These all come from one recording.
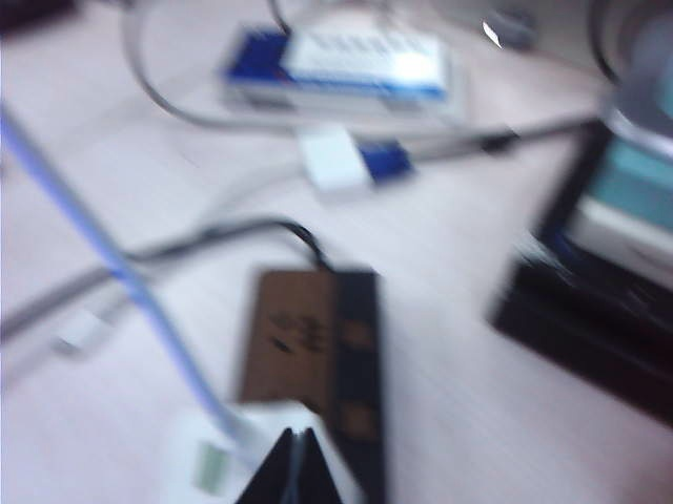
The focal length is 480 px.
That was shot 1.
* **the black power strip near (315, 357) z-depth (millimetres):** 234
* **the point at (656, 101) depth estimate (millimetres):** 247
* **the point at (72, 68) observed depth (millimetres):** 460
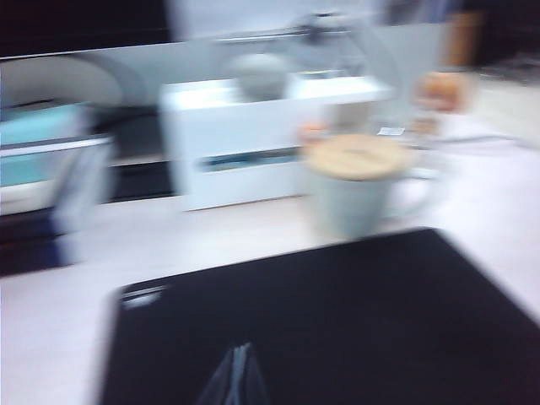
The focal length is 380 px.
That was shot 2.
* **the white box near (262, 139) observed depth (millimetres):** 428
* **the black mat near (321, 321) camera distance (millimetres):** 301
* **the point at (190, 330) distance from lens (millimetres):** 298
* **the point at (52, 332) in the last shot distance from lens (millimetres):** 306
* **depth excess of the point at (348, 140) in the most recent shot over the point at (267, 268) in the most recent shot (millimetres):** 62
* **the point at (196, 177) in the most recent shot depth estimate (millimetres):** 435
